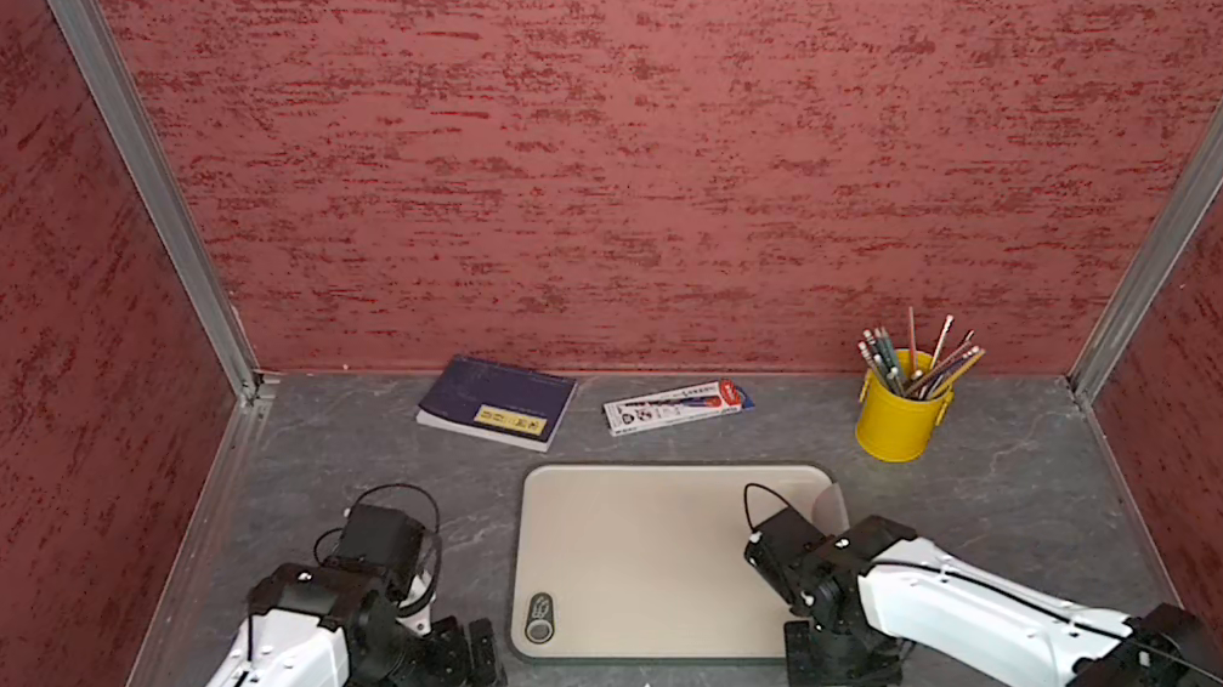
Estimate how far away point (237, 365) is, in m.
1.230
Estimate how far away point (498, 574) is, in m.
1.027
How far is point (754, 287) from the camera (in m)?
1.151
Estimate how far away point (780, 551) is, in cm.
75.6
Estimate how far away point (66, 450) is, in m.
0.885
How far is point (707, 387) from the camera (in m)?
1.199
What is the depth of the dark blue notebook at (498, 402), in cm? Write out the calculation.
Opposite edges: (435, 386), (560, 417)
Real size: about 17.8 cm
Size in pixels = sqrt((560 - 435)^2 + (417 - 386)^2) = 129 px
Focal length: about 880 px
Distance = focal length * real size / size in pixels = 880 * 17.8 / 129 = 121.4 cm
